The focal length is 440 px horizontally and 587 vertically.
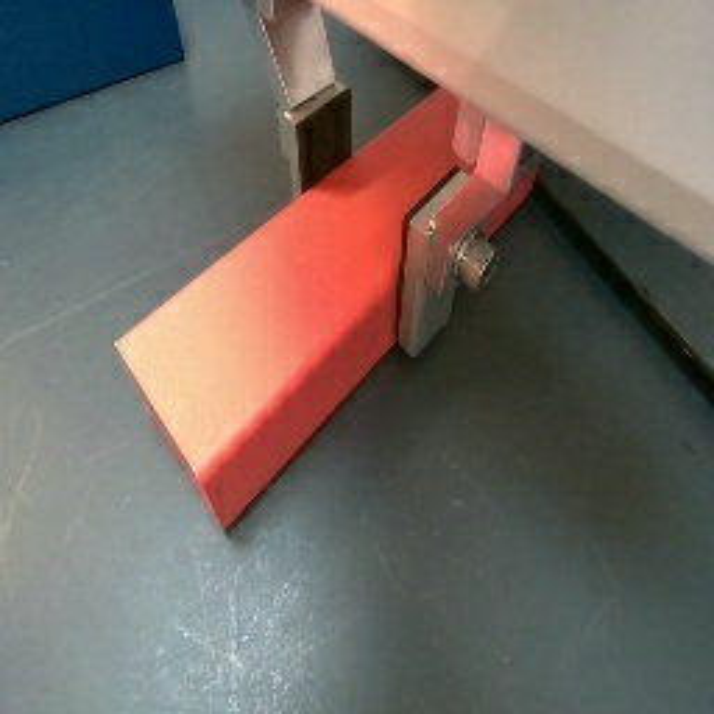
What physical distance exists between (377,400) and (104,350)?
9.0 centimetres

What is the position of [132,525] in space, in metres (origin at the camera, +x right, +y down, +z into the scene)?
(-0.059, 0.035, 0.118)

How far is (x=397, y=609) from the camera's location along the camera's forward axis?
11.1 cm

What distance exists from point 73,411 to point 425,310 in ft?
0.359

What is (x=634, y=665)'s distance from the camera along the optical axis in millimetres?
108

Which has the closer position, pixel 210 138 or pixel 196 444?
pixel 196 444

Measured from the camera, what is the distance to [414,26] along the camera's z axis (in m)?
0.077

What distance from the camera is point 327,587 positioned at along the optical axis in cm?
11.3

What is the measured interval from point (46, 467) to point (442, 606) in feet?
0.377

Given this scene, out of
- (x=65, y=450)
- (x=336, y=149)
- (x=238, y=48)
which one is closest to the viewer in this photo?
(x=65, y=450)

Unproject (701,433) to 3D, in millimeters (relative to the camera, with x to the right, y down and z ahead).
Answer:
(111, 18, 136)

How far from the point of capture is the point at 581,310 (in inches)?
6.12

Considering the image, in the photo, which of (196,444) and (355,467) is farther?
(355,467)

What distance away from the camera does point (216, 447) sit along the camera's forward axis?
0.343 ft

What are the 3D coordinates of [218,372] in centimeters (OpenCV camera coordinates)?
(-3.4, 0.3, 11.4)

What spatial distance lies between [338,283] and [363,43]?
0.486ft

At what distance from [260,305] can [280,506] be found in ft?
0.140

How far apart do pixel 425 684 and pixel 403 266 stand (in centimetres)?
8.4

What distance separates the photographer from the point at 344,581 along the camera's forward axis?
11.4cm

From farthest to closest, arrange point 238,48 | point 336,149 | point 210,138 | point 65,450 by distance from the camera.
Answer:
1. point 238,48
2. point 210,138
3. point 336,149
4. point 65,450

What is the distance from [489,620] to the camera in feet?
0.364

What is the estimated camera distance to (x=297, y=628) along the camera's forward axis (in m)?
0.109
